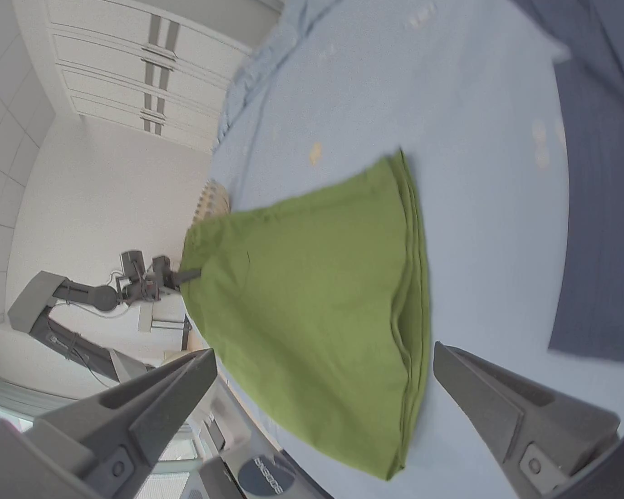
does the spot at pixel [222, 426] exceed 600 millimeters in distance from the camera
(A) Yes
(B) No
(B) No
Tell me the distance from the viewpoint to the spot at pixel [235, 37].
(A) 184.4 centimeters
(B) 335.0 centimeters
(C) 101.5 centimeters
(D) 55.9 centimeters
(C) 101.5 centimeters
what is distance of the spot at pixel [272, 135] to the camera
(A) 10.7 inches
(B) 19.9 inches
(B) 19.9 inches
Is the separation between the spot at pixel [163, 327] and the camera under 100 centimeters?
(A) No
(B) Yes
(A) No
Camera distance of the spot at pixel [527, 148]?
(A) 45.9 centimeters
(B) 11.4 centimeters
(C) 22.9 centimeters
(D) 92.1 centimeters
(B) 11.4 centimeters
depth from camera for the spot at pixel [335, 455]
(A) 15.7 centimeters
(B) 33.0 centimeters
(A) 15.7 centimeters
